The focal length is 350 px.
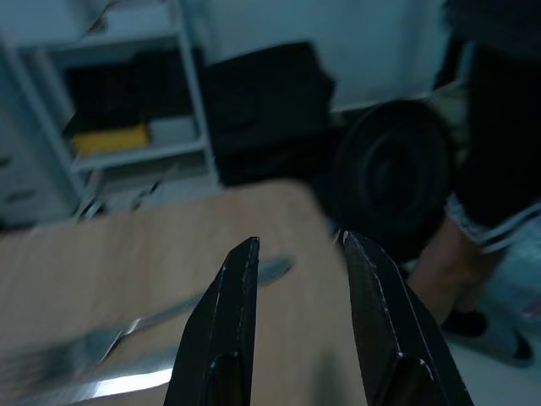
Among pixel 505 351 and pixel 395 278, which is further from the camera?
pixel 505 351

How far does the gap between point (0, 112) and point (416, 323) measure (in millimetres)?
1231

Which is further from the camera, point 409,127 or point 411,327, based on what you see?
point 409,127

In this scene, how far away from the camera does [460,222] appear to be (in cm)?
62.5

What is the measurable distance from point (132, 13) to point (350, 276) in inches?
44.30

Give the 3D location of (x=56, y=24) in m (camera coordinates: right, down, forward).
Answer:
(-0.590, -0.484, 0.929)

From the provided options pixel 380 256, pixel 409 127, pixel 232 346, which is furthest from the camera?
pixel 409 127

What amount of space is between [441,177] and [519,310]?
394 millimetres

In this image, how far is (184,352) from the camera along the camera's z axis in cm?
7.0

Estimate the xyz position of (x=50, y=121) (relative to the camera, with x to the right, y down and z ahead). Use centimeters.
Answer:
(-70.1, -25.7, 107.4)

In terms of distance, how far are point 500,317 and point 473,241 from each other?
0.40 meters

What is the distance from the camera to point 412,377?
0.07m

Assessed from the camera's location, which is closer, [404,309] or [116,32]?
[404,309]

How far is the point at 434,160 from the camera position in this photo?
83.4 cm

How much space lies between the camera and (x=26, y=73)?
0.99 meters

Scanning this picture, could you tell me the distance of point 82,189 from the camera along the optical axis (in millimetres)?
1229

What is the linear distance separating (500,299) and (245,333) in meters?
1.02

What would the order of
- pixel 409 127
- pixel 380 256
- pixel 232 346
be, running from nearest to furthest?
1. pixel 232 346
2. pixel 380 256
3. pixel 409 127

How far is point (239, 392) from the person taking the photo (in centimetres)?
6.6

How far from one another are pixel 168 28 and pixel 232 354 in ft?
3.67

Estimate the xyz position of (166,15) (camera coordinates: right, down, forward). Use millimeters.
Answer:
(-309, -542, 989)

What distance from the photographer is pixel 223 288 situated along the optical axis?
7.9 centimetres

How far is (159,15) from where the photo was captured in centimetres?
98.5
